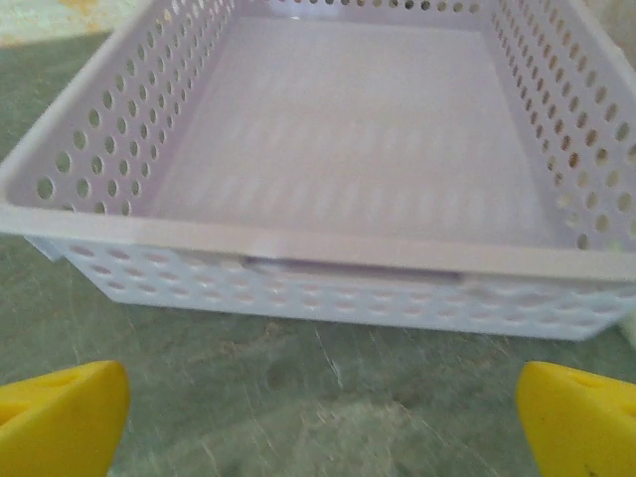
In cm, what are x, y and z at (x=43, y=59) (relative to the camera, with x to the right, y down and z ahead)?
(-24.3, -15.3, 33.5)

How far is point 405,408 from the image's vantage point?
6.61 inches

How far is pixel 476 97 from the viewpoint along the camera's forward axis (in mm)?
306

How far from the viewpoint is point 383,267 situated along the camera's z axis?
0.407 ft

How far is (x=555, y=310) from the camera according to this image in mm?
156

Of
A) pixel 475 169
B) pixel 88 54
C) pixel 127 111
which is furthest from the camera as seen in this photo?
pixel 88 54

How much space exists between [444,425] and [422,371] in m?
0.02

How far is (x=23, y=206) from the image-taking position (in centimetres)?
13.7

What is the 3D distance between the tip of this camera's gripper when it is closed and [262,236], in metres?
0.05

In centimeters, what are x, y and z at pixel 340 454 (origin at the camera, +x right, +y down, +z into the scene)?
(0.7, 8.9, 15.7)

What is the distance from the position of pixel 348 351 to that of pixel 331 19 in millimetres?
329

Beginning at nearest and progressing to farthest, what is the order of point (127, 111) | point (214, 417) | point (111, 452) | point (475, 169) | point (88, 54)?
point (111, 452) < point (214, 417) < point (127, 111) < point (475, 169) < point (88, 54)

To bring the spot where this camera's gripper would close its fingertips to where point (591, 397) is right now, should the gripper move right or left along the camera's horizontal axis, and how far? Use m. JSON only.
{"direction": "right", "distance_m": 0.050}

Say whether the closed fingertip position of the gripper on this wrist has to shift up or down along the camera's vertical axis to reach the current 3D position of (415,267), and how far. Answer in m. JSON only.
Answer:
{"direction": "up", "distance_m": 0.025}

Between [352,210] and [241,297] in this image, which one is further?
[352,210]

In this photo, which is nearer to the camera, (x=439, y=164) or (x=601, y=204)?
(x=601, y=204)

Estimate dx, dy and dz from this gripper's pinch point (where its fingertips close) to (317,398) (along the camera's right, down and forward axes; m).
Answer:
(-0.002, 0.037, 0.077)

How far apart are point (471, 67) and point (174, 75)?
243mm

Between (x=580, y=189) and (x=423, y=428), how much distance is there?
5.84 inches

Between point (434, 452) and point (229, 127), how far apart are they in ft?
0.77

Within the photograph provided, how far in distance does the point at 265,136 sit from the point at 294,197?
0.203ft

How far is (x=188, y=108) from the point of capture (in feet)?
0.91

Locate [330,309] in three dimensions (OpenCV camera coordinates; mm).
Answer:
(4, 33, 172)

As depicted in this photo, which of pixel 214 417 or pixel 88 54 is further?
pixel 88 54

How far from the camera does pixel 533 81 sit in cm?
27.4

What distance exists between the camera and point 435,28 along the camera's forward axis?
1.224 feet

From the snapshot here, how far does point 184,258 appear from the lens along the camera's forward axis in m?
0.14
